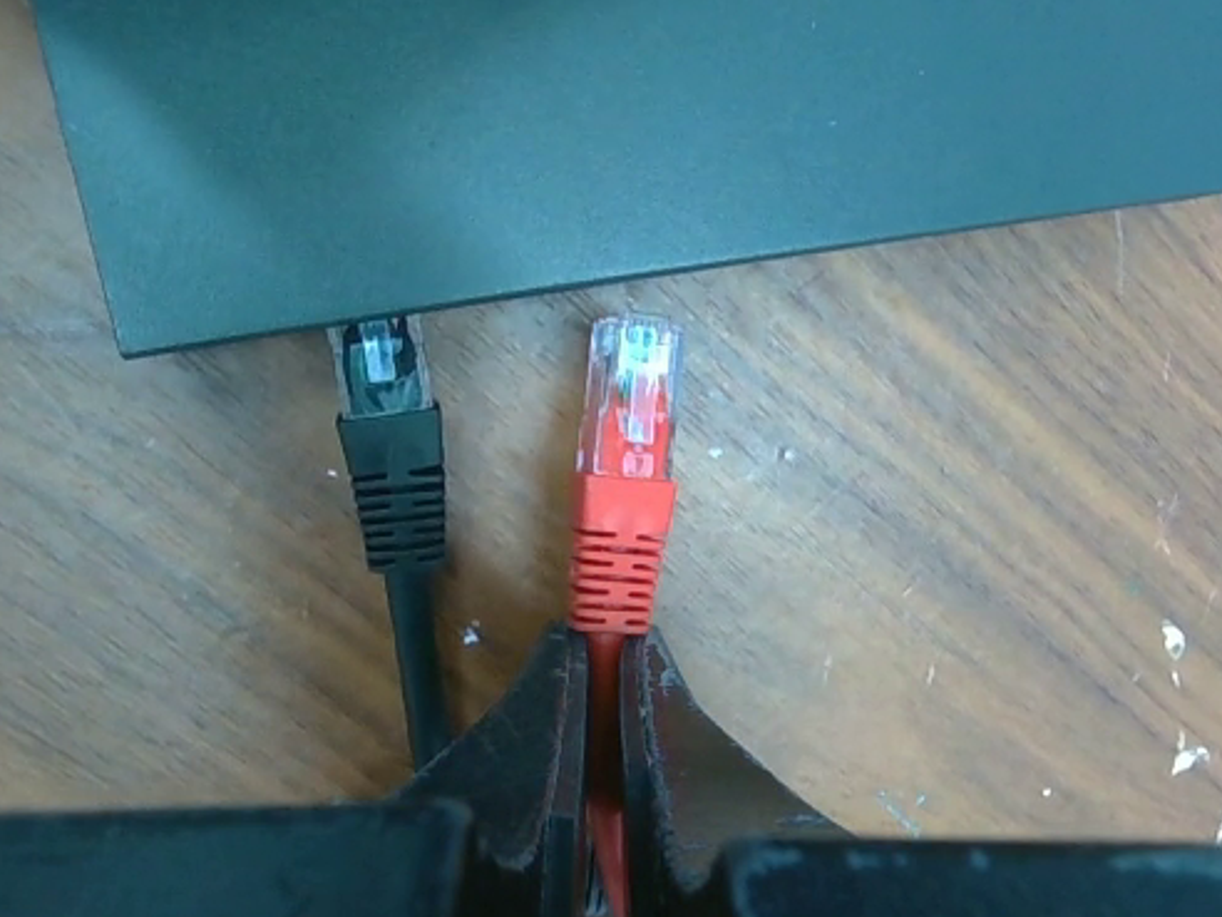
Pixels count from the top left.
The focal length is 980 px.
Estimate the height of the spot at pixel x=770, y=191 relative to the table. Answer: 1.0 inches.
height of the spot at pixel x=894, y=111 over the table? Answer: 1.0 inches.
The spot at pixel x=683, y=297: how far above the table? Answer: 0.0 inches.
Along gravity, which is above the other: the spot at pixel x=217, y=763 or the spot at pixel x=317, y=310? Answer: The spot at pixel x=317, y=310.
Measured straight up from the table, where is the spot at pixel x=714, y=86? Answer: 1.0 inches.
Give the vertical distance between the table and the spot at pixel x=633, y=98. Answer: 1.0 inches.
